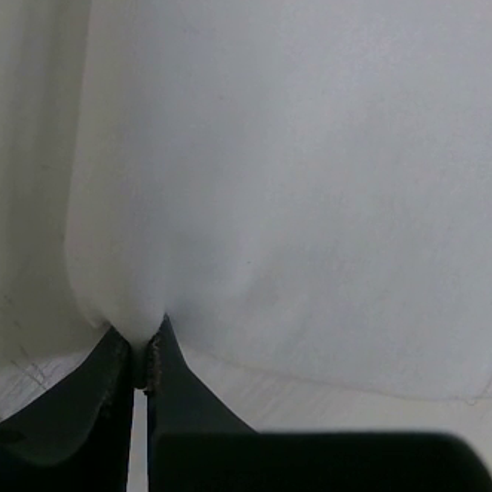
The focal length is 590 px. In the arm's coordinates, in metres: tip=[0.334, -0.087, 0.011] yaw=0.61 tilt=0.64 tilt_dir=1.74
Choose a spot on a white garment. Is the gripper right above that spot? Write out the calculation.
White garment: pixel (358, 149)
Where the gripper would land: (141, 324)
Error right in the image: about 0.058 m
Error up in the image: about 0.043 m
Image right, in the arm's axes = (cos(yaw), sin(yaw)) = (cos(0.61), sin(0.61)) = (0.820, 0.573)
Image up, in the arm's axes = (-sin(yaw), cos(yaw)) = (-0.573, 0.820)
Move = error right * image right + error up * image up = 0.058 * (0.820, 0.573) + 0.043 * (-0.573, 0.820) = (0.023, 0.068) m
New position = tip + move = (0.334, -0.087) + (0.023, 0.068) = (0.357, -0.019) m
Distance to move = sqrt(0.023^2 + 0.068^2) = 0.072 m
Lined up (within 0.02 m)? 0.072 >= 0.02, so no
